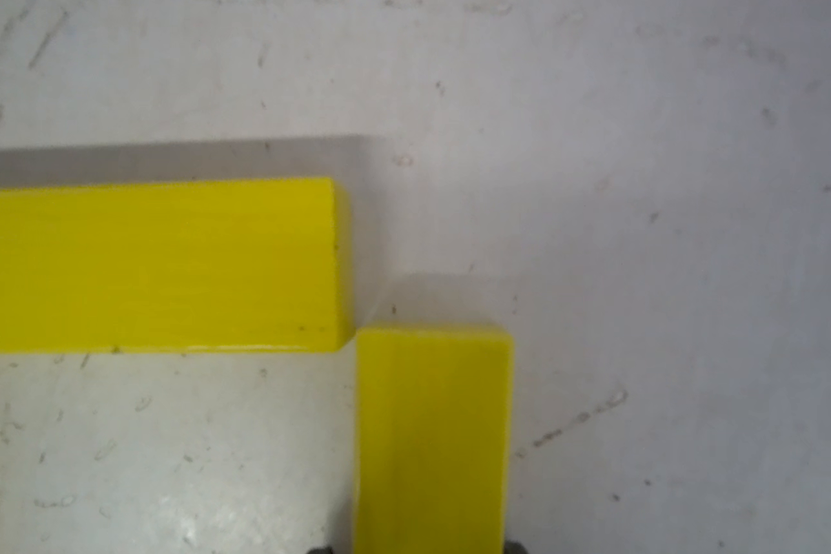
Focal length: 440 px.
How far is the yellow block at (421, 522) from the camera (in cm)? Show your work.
Actual span ≈ 2.7 cm
Endpoints: (354, 521), (504, 524)
Apparent span = sqrt((504 - 354)^2 + (524 - 521)^2) = 150 px
Depth = focal length * actual span / apparent span = 440 * 2.7 / 150 = 7.9 cm
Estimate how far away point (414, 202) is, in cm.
8.9
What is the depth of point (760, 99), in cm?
8.4
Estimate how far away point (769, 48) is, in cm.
8.3
